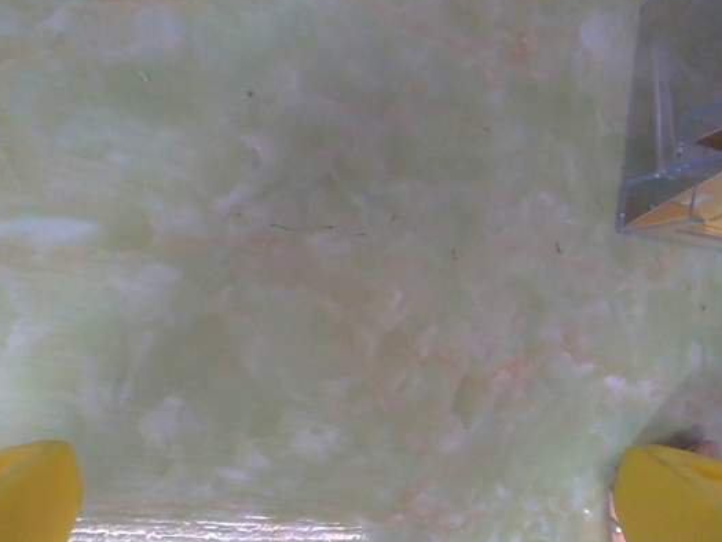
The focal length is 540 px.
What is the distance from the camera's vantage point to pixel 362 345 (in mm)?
183

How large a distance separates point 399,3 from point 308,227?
0.268 ft

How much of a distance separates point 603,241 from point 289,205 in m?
0.144

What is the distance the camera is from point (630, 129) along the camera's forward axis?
23.9cm

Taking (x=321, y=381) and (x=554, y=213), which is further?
(x=554, y=213)

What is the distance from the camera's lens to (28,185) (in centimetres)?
13.3

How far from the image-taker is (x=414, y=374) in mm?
195

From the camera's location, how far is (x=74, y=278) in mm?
140

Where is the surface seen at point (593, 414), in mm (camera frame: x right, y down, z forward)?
(102, 63, 242)

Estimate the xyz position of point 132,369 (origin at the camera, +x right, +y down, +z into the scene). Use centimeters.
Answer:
(-6.4, 2.8, 14.9)

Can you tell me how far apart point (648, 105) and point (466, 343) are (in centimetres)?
14.0

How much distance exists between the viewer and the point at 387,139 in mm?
182

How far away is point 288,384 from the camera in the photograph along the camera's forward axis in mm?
171

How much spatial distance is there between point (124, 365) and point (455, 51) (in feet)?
0.495

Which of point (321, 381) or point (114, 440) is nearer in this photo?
point (114, 440)

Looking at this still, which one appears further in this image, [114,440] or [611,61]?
[611,61]

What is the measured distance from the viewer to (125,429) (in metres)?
0.149
